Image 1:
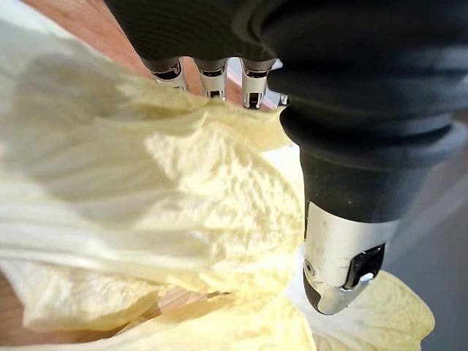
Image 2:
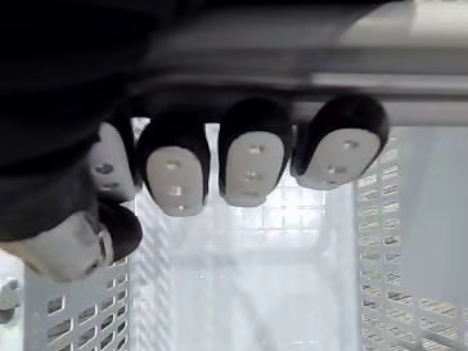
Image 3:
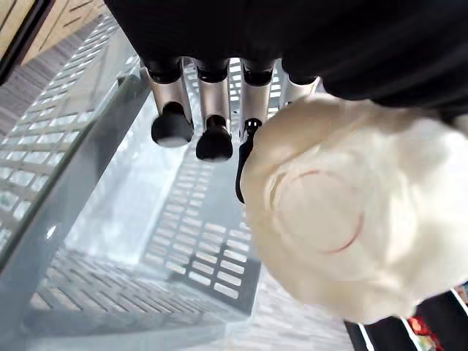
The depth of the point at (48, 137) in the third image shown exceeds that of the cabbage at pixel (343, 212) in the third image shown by 7.4 centimeters.
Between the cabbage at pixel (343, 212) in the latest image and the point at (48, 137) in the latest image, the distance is 18.6 centimeters.
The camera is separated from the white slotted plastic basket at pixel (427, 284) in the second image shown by 26.4 centimeters.
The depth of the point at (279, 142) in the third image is 7.9 centimeters.
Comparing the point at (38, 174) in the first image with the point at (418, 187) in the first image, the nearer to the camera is the point at (418, 187) in the first image.
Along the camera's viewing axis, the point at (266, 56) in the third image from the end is 8.0 centimeters out.
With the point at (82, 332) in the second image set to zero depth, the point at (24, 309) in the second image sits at -6.4 centimeters.
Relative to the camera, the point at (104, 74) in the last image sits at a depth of 15.9 centimeters.
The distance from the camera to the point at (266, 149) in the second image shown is 8.4 centimeters.
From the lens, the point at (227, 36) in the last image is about 6.2 centimeters away.
